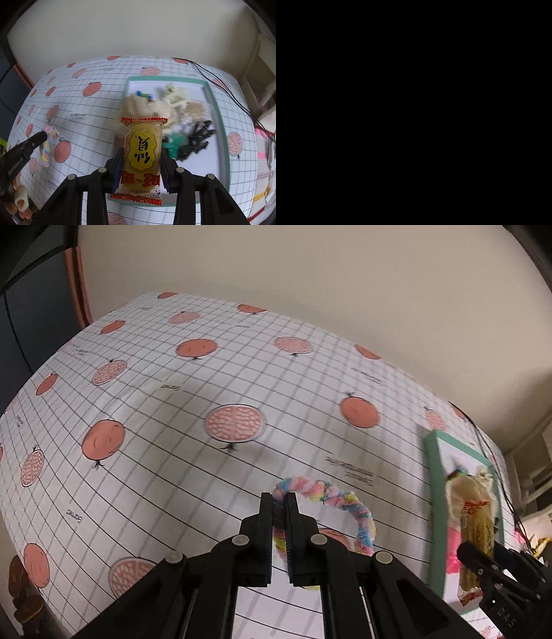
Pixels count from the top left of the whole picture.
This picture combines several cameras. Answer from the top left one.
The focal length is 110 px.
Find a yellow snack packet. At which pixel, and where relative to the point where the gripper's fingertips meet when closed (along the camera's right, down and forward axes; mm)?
[144,150], offset (3, -8, -27)

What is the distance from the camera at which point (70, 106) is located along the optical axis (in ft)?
0.957

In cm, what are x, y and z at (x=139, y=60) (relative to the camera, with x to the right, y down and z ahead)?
(0.0, -24.7, 37.1)

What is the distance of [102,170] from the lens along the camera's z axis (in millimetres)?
75

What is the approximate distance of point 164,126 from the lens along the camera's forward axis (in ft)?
0.550

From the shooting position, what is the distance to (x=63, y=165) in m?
0.200

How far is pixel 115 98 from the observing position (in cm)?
28.1

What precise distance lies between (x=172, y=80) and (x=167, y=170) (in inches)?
10.07

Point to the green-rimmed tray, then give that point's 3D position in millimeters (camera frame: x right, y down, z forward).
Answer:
(217,114), at (186, -19, 206)

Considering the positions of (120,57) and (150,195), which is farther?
(120,57)

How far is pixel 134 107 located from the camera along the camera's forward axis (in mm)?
165

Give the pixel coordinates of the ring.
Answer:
(46, 148)

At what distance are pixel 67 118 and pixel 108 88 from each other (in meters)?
0.159

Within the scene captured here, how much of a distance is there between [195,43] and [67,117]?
0.549 m

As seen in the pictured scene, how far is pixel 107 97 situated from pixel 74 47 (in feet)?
1.566

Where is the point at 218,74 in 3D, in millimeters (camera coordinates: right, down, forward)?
(305, -185, 302)

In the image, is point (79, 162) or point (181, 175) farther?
point (79, 162)

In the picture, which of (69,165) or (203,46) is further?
(203,46)

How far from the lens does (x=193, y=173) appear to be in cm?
17.2

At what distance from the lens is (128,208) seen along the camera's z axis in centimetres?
15.3
